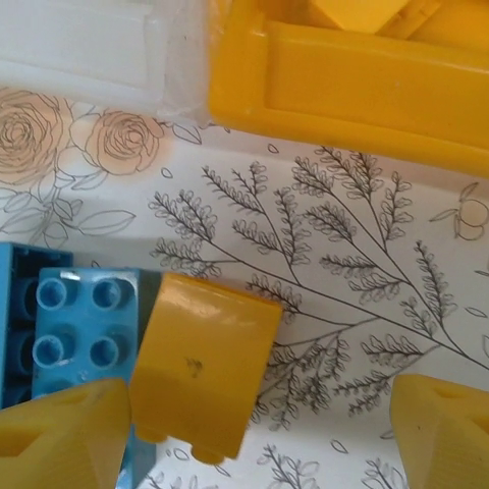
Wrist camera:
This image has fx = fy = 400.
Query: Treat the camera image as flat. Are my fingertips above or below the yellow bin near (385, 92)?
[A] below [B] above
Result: A
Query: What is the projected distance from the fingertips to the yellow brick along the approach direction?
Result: 0.7 cm
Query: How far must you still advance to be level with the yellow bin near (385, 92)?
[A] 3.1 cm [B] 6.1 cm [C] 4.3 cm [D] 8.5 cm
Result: A
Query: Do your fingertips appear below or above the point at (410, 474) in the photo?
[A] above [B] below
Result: A
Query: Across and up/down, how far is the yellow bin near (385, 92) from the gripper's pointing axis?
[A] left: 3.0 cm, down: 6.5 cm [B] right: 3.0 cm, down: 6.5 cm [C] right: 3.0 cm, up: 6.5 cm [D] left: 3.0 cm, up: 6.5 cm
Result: C
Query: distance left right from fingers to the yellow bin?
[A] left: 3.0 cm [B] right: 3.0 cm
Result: B
